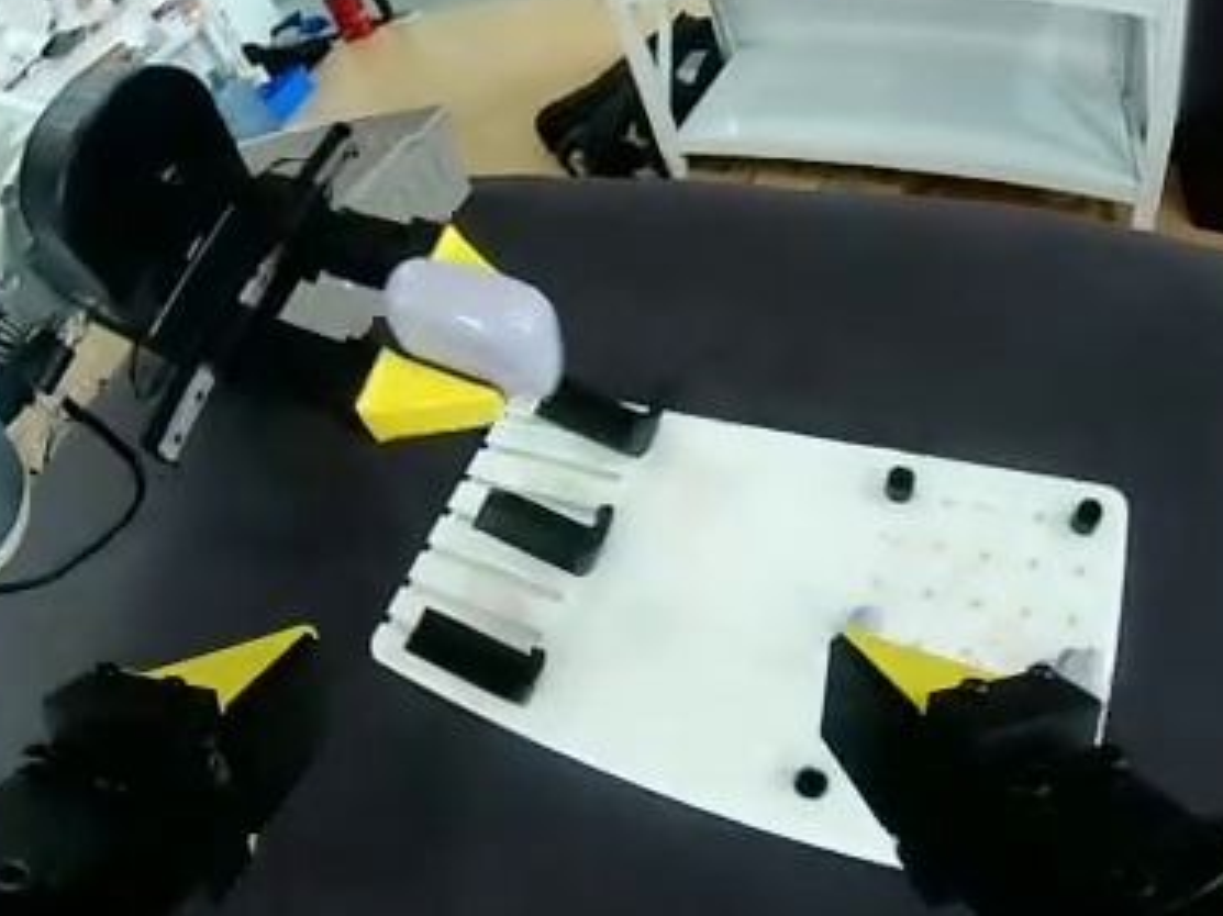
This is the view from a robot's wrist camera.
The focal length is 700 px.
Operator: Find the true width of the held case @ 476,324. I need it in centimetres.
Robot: 2.9 centimetres
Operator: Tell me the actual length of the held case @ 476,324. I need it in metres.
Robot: 0.054 metres
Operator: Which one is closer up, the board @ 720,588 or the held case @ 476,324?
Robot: The held case
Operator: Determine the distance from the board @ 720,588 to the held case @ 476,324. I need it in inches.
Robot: 5.8 inches
